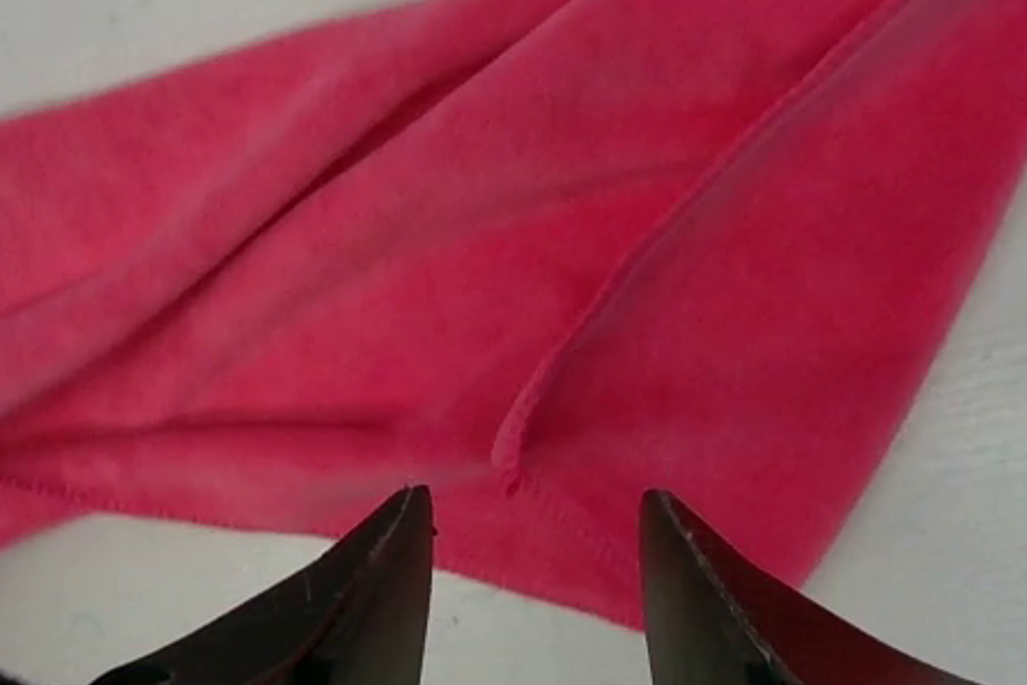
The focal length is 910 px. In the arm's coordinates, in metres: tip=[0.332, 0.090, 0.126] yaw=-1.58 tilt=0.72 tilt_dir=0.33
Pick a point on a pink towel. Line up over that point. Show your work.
Pink towel: pixel (552, 242)
Where the gripper would land: (649, 390)
Gap right in the image ≈ -0.028 m
Gap up in the image ≈ 0.040 m
Image right, in the arm's axes = (cos(yaw), sin(yaw)) = (cos(-1.58), sin(-1.58)) = (-0.009, -1.000)
Image up, in the arm's axes = (-sin(yaw), cos(yaw)) = (1.000, -0.009)
Move = gap right * image right + gap up * image up = -0.028 * (-0.009, -1.000) + 0.040 * (1.000, -0.009) = (0.040, 0.028) m
Target = tip + move = (0.332, 0.090) + (0.040, 0.028) = (0.372, 0.118) m
Length of the move = sqrt(0.040^2 + 0.028^2) = 0.049 m
Lined up already (within 0.02 m)? 0.049 >= 0.02, so no
